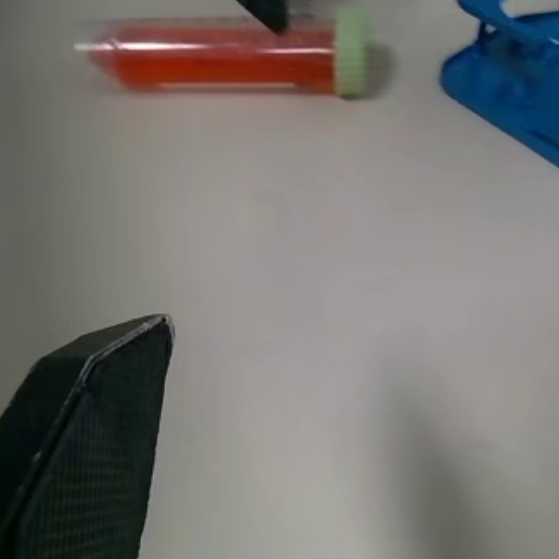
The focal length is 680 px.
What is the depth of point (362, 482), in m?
0.200
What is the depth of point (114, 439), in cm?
7.5
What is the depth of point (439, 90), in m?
0.302
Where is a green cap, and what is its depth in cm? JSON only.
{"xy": [350, 42], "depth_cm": 28.1}
